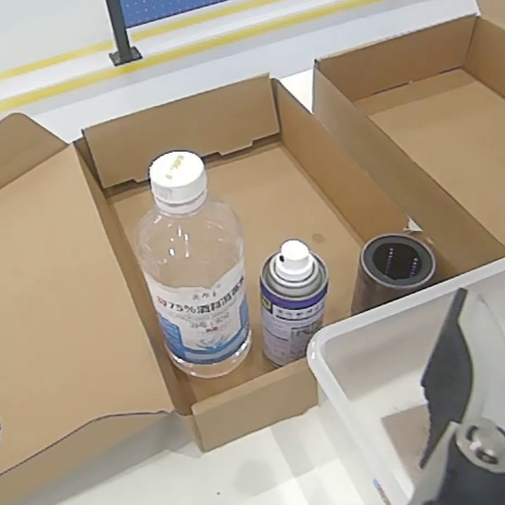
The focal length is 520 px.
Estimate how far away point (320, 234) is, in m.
0.477
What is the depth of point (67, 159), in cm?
49.5
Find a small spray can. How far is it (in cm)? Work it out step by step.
Location: (294, 283)
Opposite edges: (261, 302), (325, 302)
Apparent size = 325 − 261 = 64 px
Physical size ≈ 4.1 cm
Depth = focal length × physical size ÷ apparent size = 520 × 4.1 ÷ 64 = 33.3 cm
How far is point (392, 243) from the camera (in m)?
0.374
